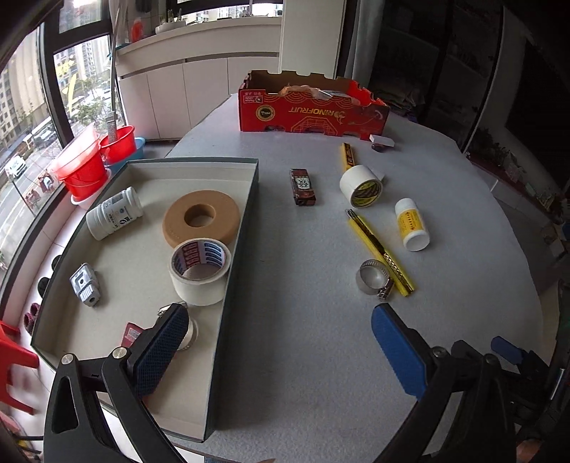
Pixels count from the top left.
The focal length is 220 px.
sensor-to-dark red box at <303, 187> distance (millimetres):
263
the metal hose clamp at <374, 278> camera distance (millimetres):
206
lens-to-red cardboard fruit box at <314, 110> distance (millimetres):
342
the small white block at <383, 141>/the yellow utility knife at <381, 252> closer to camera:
yellow utility knife
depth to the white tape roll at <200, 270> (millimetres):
193
